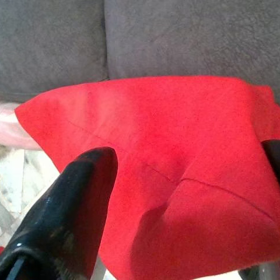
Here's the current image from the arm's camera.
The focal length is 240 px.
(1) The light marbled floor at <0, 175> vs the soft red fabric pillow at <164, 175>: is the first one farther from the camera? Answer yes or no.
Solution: yes
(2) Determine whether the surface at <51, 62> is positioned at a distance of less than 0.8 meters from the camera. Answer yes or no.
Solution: yes
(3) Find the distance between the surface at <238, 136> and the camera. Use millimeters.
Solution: 89 millimeters.
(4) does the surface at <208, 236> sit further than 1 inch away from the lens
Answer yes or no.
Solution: yes
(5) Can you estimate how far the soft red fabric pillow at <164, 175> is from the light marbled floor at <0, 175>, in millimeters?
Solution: Roughly 1157 millimeters.
